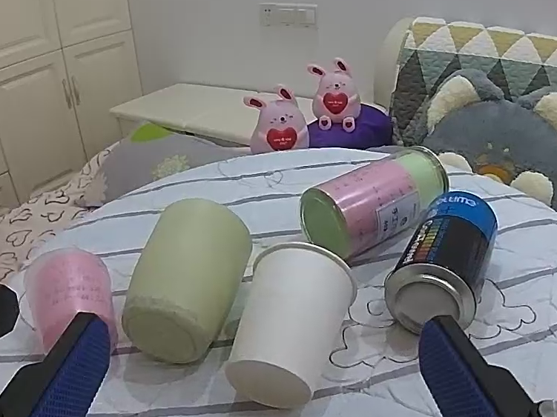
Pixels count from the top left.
The real-world width of the white paper cup at column 304, row 289 is close to 5.7 cm.
The real width of the pale green cup at column 193, row 262 is roughly 6.9 cm.
In the real scene, the pink cup at column 69, row 282 and the white paper cup at column 304, row 289 are separated by 15.9 cm, point to point.
